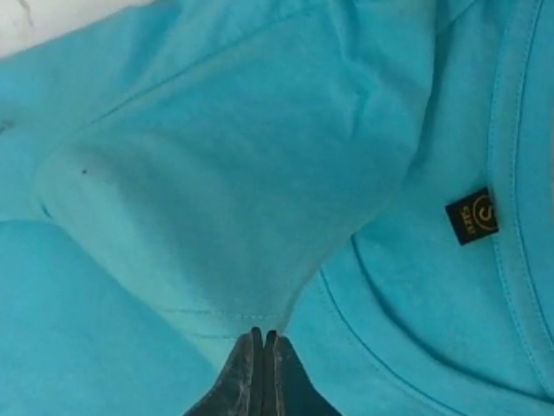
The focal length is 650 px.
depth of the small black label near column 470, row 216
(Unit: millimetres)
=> 235 millimetres or so.
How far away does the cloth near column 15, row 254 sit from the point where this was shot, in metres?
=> The depth is 0.364 metres.
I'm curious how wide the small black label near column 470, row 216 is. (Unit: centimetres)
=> That'd be about 1.6 centimetres.
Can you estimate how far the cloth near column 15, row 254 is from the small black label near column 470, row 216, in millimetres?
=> roughly 254 millimetres
